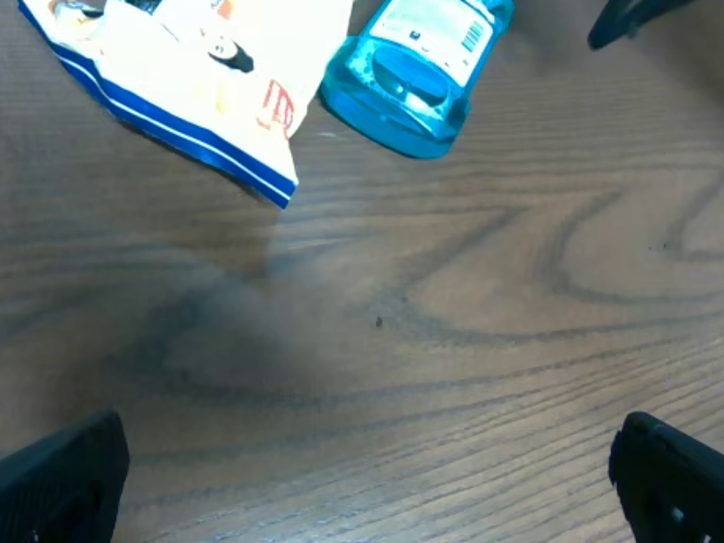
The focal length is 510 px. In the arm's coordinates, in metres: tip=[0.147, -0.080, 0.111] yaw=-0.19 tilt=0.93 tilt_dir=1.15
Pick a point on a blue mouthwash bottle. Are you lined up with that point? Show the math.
Blue mouthwash bottle: at (403, 71)
Going straight down, the gripper lands at: (276, 471)
Offset right in the image ≈ 0.044 m
Offset up in the image ≈ 0.188 m
Image right, in the arm's axes = (cos(yaw), sin(yaw)) = (cos(-0.19), sin(-0.19)) = (0.982, -0.189)
Image up, in the arm's axes = (-sin(yaw), cos(yaw)) = (0.189, 0.982)
Move = offset right × image right + offset up × image up = 0.044 × (0.982, -0.189) + 0.188 × (0.189, 0.982) = (0.079, 0.176) m
Goal = tip + move = (0.147, -0.080) + (0.079, 0.176) = (0.226, 0.096) m
Distance to move = √(0.079² + 0.176²) = 0.193 m
Lined up (within 0.02 m)? 0.193 ≥ 0.02, so no
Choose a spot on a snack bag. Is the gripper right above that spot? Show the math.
Snack bag: at (200, 54)
Going straight down, the gripper lands at: (276, 471)
Offset right in the image ≈ -0.051 m
Offset up in the image ≈ 0.152 m
Image right, in the arm's axes = (cos(yaw), sin(yaw)) = (cos(-0.19), sin(-0.19)) = (0.982, -0.189)
Image up, in the arm's axes = (-sin(yaw), cos(yaw)) = (0.189, 0.982)
Move = offset right × image right + offset up × image up = -0.051 × (0.982, -0.189) + 0.152 × (0.189, 0.982) = (-0.021, 0.159) m
Goal = tip + move = (0.147, -0.080) + (-0.021, 0.159) = (0.126, 0.079) m
Distance to move = √((-0.021)² + 0.159²) = 0.160 m
Lined up (within 0.02 m)? 0.160 ≥ 0.02, so no
